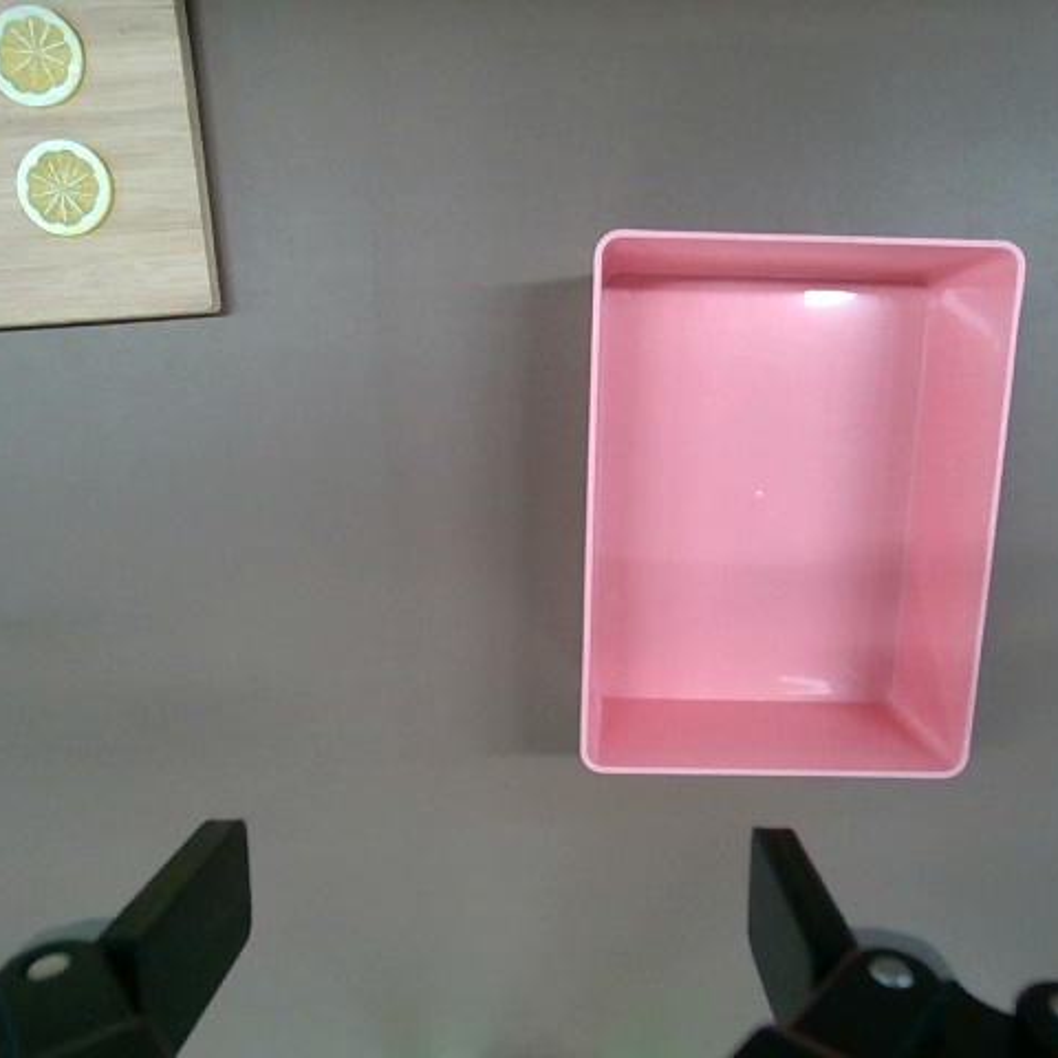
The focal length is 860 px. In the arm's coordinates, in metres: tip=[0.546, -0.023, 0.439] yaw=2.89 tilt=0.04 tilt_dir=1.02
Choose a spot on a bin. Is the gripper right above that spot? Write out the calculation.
Bin: pixel (966, 508)
Going straight down, the gripper lands at: (549, 521)
Gap right in the image ≈ 0.258 m
Gap up in the image ≈ 0.016 m
Image right, in the arm's axes = (cos(yaw), sin(yaw)) = (cos(2.89), sin(2.89)) = (-0.969, 0.249)
Image up, in the arm's axes = (-sin(yaw), cos(yaw)) = (-0.249, -0.969)
Move = gap right × image right + gap up × image up = 0.258 × (-0.969, 0.249) + 0.016 × (-0.249, -0.969) = (-0.254, 0.049) m
Goal = tip + move = (0.546, -0.023) + (-0.254, 0.049) = (0.292, 0.026) m
Distance to move = √((-0.254)² + 0.049²) = 0.259 m
Lined up (within 0.02 m)? 0.259 ≥ 0.02, so no
